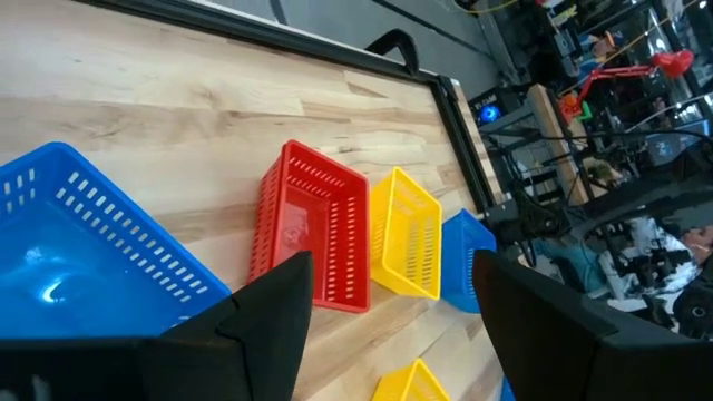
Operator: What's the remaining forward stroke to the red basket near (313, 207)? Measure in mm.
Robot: 304 mm
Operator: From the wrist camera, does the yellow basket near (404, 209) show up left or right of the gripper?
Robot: Right
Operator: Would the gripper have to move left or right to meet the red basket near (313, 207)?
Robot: Left
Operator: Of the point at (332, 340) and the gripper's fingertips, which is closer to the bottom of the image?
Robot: The point at (332, 340)
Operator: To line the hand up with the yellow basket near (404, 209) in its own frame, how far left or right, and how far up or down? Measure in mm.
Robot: 57 mm to the right / 141 mm down
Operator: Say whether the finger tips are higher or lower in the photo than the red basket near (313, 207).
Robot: Lower
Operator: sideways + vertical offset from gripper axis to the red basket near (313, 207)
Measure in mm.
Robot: 66 mm to the left / 95 mm down
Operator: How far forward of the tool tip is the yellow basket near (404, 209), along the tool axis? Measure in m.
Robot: 0.418 m
